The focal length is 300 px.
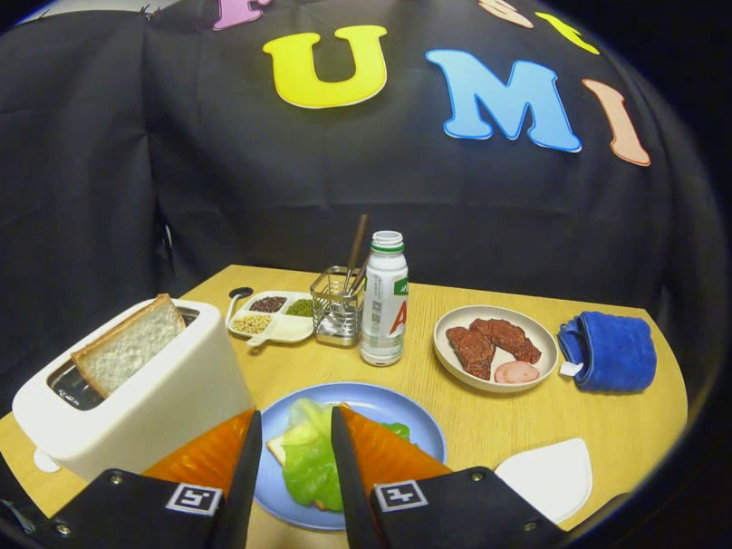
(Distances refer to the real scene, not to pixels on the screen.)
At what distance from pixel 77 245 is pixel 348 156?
30.45 inches

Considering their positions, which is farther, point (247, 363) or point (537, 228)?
point (537, 228)

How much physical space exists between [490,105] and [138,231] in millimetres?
1066

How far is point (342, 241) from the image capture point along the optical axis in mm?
735

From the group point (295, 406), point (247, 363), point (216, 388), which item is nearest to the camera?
point (216, 388)

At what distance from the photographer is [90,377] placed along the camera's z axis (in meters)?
0.141

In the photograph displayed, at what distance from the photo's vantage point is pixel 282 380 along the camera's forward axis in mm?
381

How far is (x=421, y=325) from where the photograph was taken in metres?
0.528

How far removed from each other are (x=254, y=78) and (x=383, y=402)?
0.869m

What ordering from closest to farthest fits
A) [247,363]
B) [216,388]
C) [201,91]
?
1. [216,388]
2. [247,363]
3. [201,91]

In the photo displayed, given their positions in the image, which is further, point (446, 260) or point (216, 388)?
point (446, 260)

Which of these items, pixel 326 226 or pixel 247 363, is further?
pixel 326 226

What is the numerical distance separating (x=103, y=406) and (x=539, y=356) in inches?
20.60

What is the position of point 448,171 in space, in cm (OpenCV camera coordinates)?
(19.9, -26.6, 62.5)

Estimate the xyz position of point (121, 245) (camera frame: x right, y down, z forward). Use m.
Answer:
(-0.719, -0.122, 0.668)

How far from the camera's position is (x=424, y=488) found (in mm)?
63

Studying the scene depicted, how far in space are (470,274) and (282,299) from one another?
45.4cm

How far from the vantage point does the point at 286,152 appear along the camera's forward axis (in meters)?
0.661

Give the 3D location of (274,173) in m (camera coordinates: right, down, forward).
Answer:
(-0.216, -0.298, 0.688)

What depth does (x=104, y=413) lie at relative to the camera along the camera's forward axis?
0.107 metres

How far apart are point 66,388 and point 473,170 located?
784 mm

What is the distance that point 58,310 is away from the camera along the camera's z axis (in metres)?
0.463

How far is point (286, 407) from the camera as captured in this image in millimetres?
294
